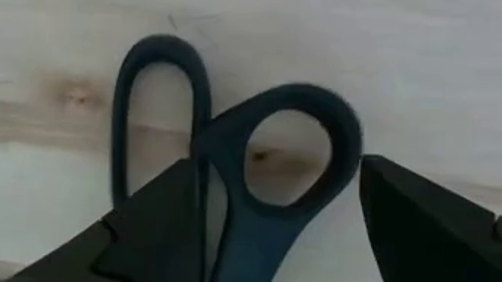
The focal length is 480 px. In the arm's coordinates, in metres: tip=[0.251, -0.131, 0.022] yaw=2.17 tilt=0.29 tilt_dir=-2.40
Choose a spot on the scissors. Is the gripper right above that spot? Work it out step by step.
Scissors: pixel (262, 229)
Spot straight below the gripper: (271, 145)
Error right in the image ≈ -0.002 m
Error up in the image ≈ -0.021 m
Image right, in the arm's axes = (cos(yaw), sin(yaw)) = (cos(2.17), sin(2.17)) = (-0.564, 0.826)
Image up, in the arm's axes = (-sin(yaw), cos(yaw)) = (-0.826, -0.564)
Move = error right × image right + error up × image up = -0.002 × (-0.564, 0.826) + (-0.021) × (-0.826, -0.564) = (0.018, 0.010) m
Target = tip + move = (0.251, -0.131) + (0.018, 0.010) = (0.269, -0.121) m
Length of the move = √(0.018² + 0.010²) = 0.021 m
Lined up (within 0.02 m)? 0.021 ≥ 0.02, so no
